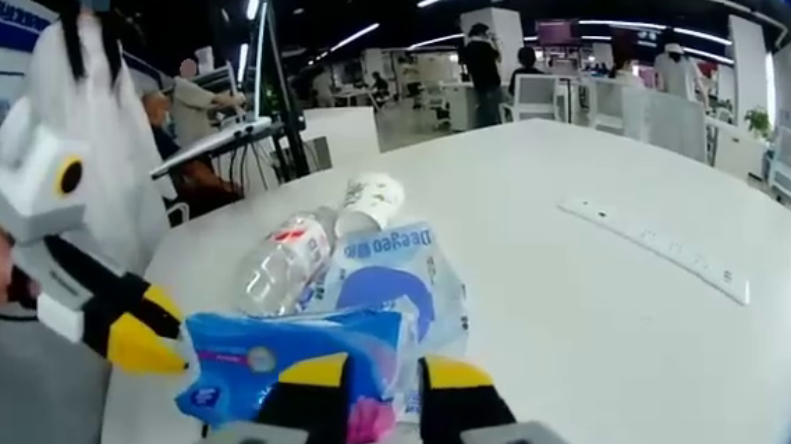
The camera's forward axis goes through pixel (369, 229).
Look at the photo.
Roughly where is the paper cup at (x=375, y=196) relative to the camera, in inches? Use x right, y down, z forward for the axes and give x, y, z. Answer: (-0.2, -1.4, 12.5)
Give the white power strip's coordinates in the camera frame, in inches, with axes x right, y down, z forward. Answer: (11.6, -0.4, 11.0)
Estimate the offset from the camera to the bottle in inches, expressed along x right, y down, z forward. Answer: (-3.2, 1.0, 9.9)
